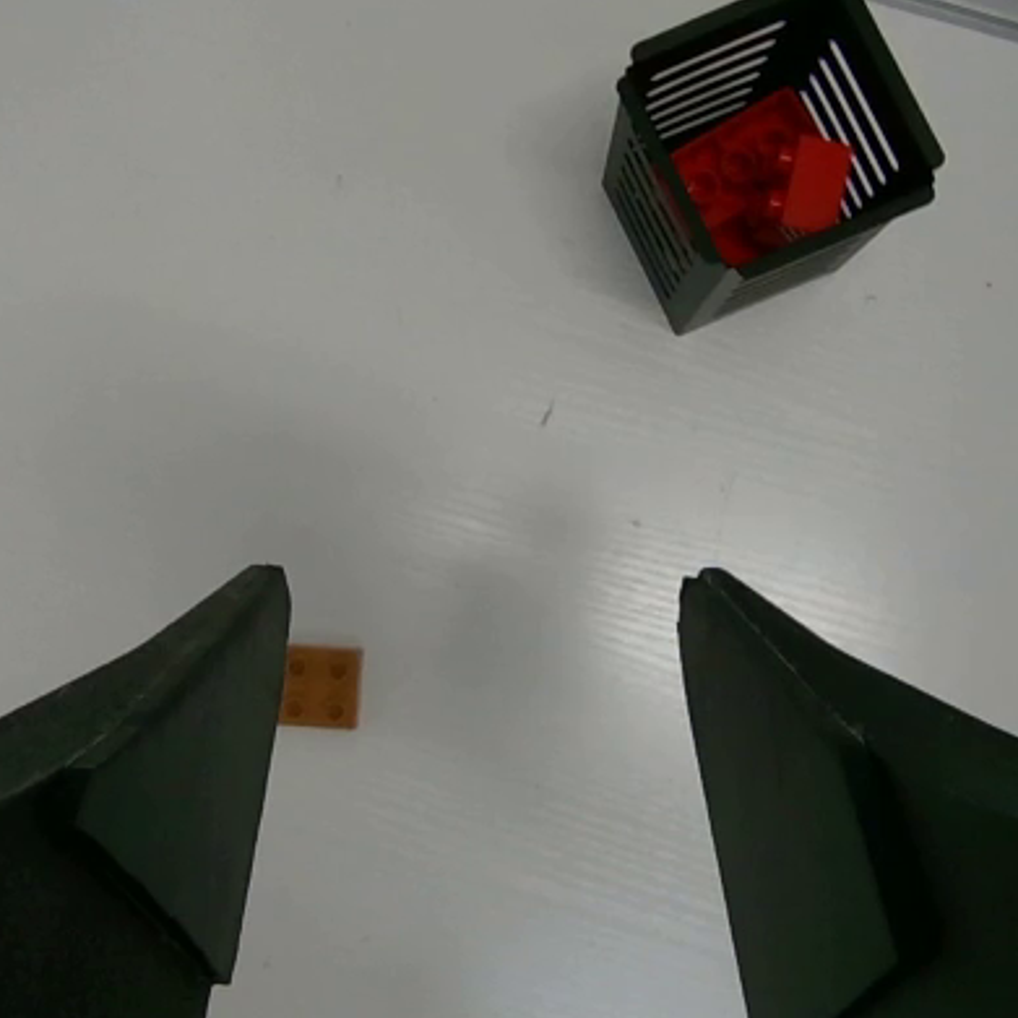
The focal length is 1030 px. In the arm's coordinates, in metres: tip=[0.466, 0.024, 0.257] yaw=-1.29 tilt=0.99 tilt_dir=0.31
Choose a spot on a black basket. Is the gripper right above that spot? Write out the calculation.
Black basket: pixel (803, 35)
Going straight down, the gripper lands at: (518, 576)
Offset right in the picture ≈ 0.103 m
Offset up in the picture ≈ 0.188 m
Picture right, in the arm's axes = (cos(yaw), sin(yaw)) = (cos(-1.29), sin(-1.29)) = (0.277, -0.961)
Picture up, in the arm's axes = (-sin(yaw), cos(yaw)) = (0.961, 0.277)
Move = offset right × picture right + offset up × picture up = 0.103 × (0.277, -0.961) + 0.188 × (0.961, 0.277) = (0.209, -0.047) m
Target = tip + move = (0.466, 0.024) + (0.209, -0.047) = (0.675, -0.023) m
Distance to move = √(0.209² + (-0.047)²) = 0.214 m
Lined up (within 0.02 m)? 0.214 ≥ 0.02, so no
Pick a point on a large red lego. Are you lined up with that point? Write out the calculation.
Large red lego: pixel (761, 175)
Going straight down, the gripper lands at: (518, 576)
Offset right in the picture ≈ 0.092 m
Offset up in the picture ≈ 0.145 m
Picture right, in the arm's axes = (cos(yaw), sin(yaw)) = (cos(-1.29), sin(-1.29)) = (0.277, -0.961)
Picture up, in the arm's axes = (-sin(yaw), cos(yaw)) = (0.961, 0.277)
Move = offset right × picture right + offset up × picture up = 0.092 × (0.277, -0.961) + 0.145 × (0.961, 0.277) = (0.165, -0.048) m
Target = tip + move = (0.466, 0.024) + (0.165, -0.048) = (0.631, -0.024) m
Distance to move = √(0.165² + (-0.048)²) = 0.172 m
Lined up (within 0.02 m)? 0.172 ≥ 0.02, so no
